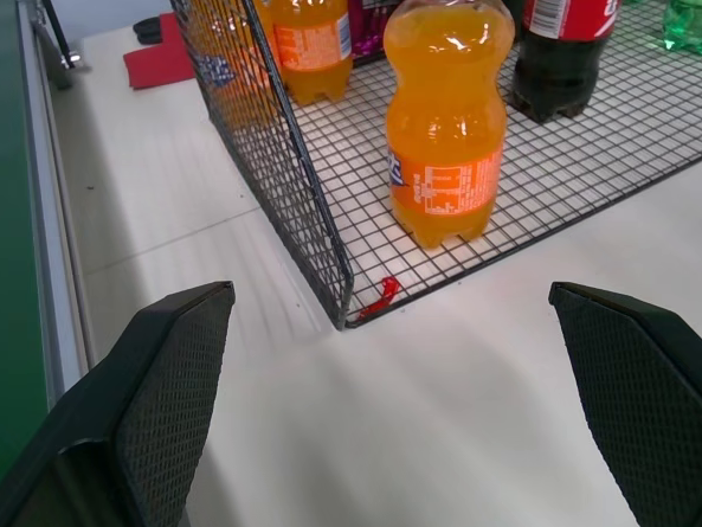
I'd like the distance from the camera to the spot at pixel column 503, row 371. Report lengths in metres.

0.231 m or so.

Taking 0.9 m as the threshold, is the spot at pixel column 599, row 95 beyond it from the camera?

No

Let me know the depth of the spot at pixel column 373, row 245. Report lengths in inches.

11.6 in.

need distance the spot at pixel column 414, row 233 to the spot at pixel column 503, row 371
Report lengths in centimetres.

Estimated: 9.7 cm.

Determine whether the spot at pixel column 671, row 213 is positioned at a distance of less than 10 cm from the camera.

No

